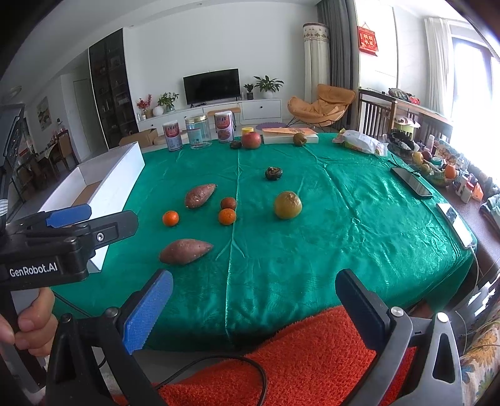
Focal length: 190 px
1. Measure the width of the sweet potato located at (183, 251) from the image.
3.9cm.
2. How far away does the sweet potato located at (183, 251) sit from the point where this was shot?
27.1cm.
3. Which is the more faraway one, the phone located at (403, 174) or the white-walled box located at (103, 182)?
The phone.
